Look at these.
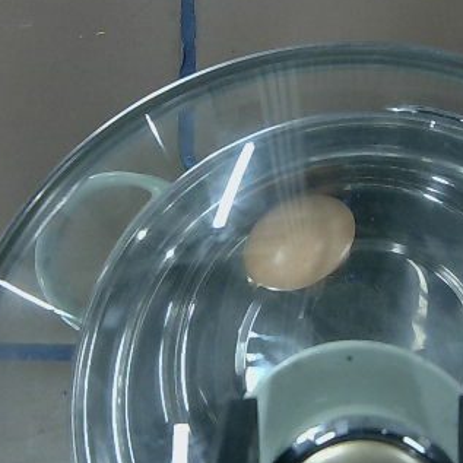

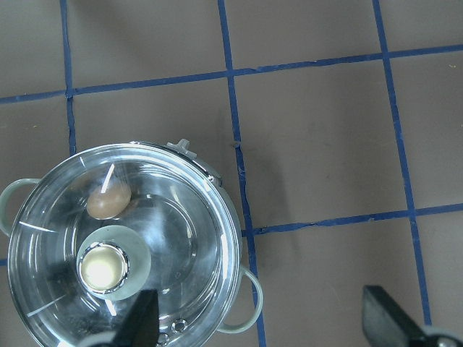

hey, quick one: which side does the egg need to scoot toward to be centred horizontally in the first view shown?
left
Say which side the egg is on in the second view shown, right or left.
left
